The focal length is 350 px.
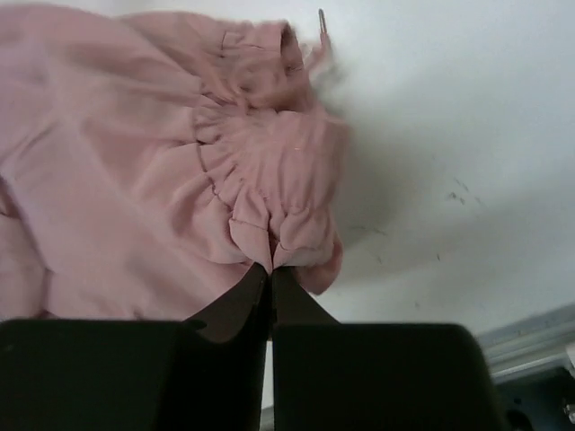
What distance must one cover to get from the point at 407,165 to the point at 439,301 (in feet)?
0.420

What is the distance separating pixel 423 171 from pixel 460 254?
3.17 inches

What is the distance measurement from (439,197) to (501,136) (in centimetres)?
6.5

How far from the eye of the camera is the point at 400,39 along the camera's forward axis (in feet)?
0.898

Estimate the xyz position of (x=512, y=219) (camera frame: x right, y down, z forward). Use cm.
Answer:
(18.5, -0.1, 28.7)

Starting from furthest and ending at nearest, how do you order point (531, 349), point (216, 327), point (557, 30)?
point (531, 349)
point (557, 30)
point (216, 327)

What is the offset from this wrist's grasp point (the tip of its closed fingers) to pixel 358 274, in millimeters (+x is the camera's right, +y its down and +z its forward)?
(73, 34, 182)

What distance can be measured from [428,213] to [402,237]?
31 mm

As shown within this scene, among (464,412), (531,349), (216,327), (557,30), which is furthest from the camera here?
(531,349)

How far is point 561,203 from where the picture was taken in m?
0.275

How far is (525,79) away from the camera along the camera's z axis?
0.854ft

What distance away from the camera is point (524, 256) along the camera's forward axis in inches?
11.49

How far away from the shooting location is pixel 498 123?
0.892 ft

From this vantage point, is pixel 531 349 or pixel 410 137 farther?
pixel 531 349

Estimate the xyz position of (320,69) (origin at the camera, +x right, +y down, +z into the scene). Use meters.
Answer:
(0.027, -0.127, 0.293)

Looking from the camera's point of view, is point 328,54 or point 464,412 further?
point 328,54

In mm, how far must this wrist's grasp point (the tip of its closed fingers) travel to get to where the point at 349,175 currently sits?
181

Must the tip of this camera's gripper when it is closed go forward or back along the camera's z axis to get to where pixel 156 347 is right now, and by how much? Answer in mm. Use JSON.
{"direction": "back", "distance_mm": 118}

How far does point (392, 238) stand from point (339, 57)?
161mm

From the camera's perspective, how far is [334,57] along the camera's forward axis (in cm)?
28.9

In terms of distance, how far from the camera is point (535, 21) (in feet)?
0.822

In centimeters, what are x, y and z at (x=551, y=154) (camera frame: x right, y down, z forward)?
(20.3, -5.1, 26.8)

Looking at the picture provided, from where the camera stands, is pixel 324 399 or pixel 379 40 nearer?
pixel 324 399

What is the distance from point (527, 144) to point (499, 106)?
0.122 feet

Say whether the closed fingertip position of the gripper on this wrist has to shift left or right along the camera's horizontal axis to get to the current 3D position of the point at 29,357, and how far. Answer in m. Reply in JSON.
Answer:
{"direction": "left", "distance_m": 0.017}

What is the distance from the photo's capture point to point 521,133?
26.9 cm

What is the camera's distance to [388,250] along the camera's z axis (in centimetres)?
31.8
